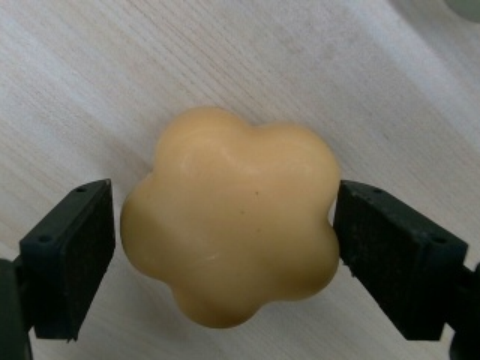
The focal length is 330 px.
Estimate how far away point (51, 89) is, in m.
0.111
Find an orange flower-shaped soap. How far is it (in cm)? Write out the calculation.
Location: (228, 234)
Opposite edges: (122, 215), (327, 219)
Span in pixels = √((327 - 122)² + (219 - 215)²) = 205 px
Physical span ≈ 4.9 cm
Depth = focal length · physical span / span in pixels = 330 · 4.9 / 205 = 7.9 cm
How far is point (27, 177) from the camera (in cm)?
11.8
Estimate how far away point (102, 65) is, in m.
0.109
